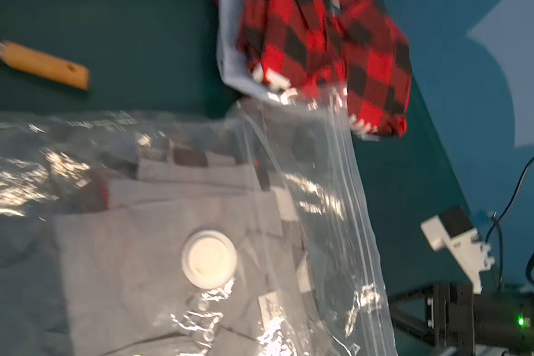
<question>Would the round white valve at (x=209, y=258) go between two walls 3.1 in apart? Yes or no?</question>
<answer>yes</answer>
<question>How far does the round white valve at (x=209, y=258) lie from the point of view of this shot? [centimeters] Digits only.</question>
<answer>29</answer>
